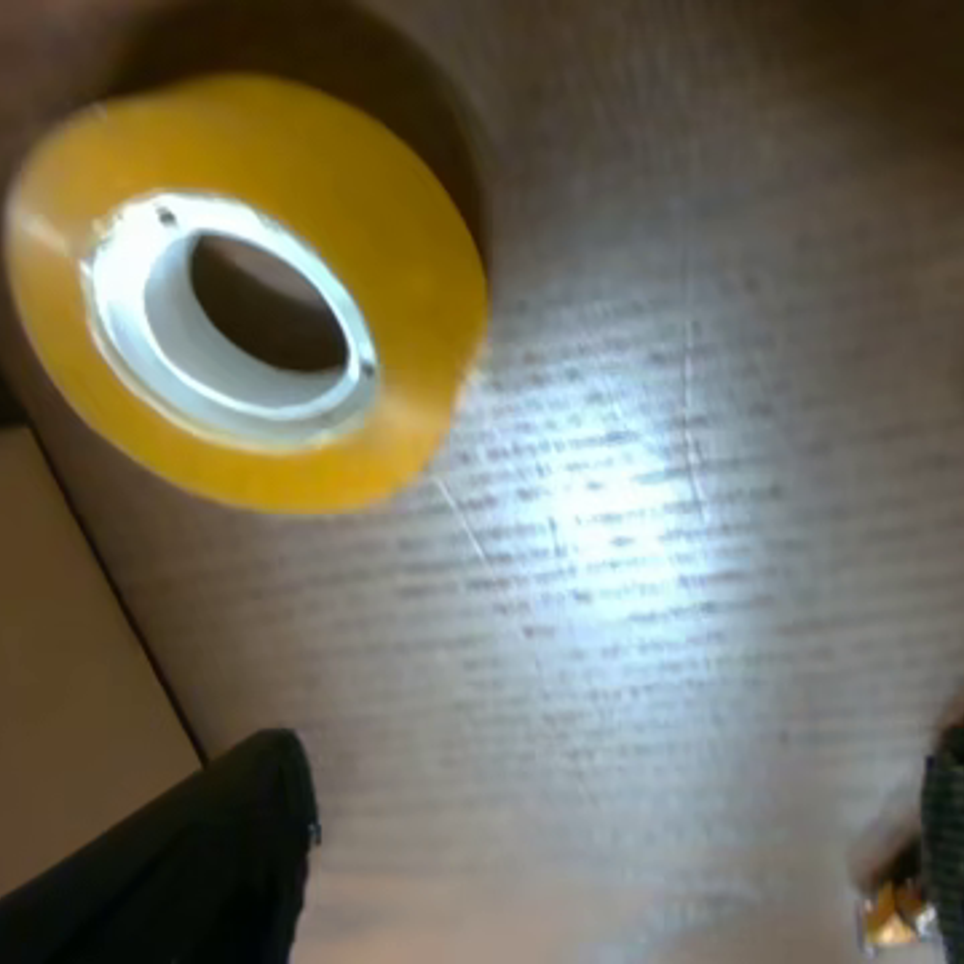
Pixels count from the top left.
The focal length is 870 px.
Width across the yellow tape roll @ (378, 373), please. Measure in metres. 0.057
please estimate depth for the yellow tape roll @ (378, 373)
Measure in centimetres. 10.9
